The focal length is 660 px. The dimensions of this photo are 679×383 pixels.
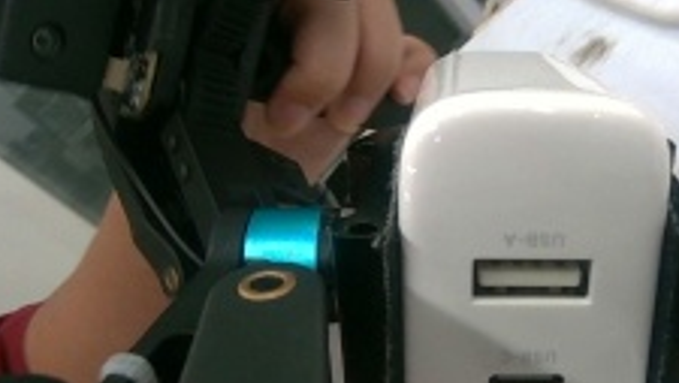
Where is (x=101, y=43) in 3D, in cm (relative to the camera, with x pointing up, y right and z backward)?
(4.0, -6.3, -19.3)

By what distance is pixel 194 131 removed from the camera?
0.174 m

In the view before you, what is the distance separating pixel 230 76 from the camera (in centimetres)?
18.9

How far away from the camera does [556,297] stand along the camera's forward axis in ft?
0.269

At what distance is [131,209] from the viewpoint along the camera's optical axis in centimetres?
18.5

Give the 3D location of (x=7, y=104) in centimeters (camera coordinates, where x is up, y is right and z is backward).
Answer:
(28.5, -107.1, -237.8)

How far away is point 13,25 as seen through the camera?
176 millimetres

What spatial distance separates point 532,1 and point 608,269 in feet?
1.496

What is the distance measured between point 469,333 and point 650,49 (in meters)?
0.288

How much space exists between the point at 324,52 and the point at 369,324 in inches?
4.83

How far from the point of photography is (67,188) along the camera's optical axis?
250.1 cm

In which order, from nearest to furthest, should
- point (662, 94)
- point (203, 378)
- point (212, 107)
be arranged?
1. point (203, 378)
2. point (212, 107)
3. point (662, 94)

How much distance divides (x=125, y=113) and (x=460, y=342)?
0.442ft

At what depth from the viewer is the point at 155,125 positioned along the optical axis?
190mm

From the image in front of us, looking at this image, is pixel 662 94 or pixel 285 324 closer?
pixel 285 324

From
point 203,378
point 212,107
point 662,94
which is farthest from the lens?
point 662,94

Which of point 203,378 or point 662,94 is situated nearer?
point 203,378

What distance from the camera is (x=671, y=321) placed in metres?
0.078

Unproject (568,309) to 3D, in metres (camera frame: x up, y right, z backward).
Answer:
(-0.015, 0.030, -0.082)

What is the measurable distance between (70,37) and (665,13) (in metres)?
0.278

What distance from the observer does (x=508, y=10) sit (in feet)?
1.707
